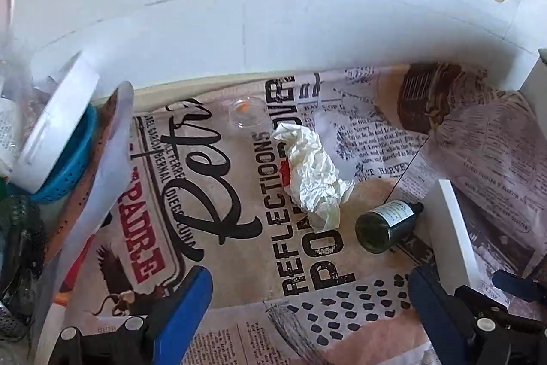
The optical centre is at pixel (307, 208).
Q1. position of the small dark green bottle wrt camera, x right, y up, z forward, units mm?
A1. (69, -19, 223)

